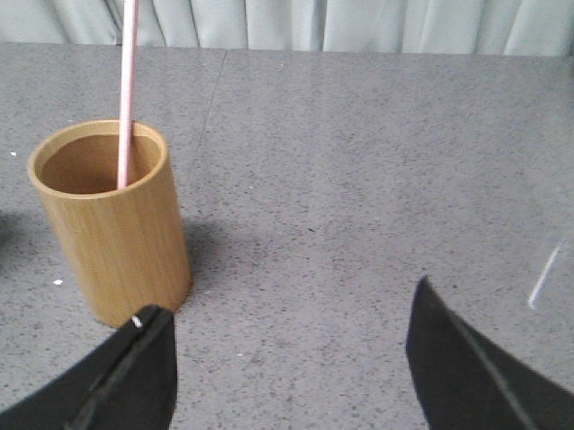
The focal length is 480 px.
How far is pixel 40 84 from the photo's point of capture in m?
0.612

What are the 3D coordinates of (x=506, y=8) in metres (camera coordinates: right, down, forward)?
(0.290, -0.274, 0.638)

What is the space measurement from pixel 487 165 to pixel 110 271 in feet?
1.265

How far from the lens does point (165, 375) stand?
0.107 metres

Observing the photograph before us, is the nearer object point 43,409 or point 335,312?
point 43,409

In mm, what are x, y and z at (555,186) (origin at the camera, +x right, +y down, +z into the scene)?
(263, -28, 478)

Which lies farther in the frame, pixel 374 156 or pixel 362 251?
pixel 374 156

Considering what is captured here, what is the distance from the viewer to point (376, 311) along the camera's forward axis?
369mm

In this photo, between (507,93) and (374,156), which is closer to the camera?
(374,156)

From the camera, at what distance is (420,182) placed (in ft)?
1.573

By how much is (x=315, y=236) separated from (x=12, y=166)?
1.059 feet

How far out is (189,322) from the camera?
1.179 feet

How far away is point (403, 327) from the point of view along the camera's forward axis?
1.181 feet

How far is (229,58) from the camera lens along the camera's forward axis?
0.669 m

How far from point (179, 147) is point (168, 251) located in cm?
22.3

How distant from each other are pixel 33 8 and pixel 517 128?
656mm

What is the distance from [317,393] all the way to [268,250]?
131 mm

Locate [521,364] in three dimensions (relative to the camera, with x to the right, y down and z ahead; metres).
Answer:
(0.040, 0.026, 0.084)

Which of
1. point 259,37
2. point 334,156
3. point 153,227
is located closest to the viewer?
point 153,227

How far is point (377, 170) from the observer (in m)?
0.494

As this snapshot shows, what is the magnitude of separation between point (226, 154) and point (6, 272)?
0.232 m

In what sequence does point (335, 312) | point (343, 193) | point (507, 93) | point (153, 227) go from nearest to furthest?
point (153, 227) → point (335, 312) → point (343, 193) → point (507, 93)

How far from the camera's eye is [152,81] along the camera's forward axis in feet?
2.044
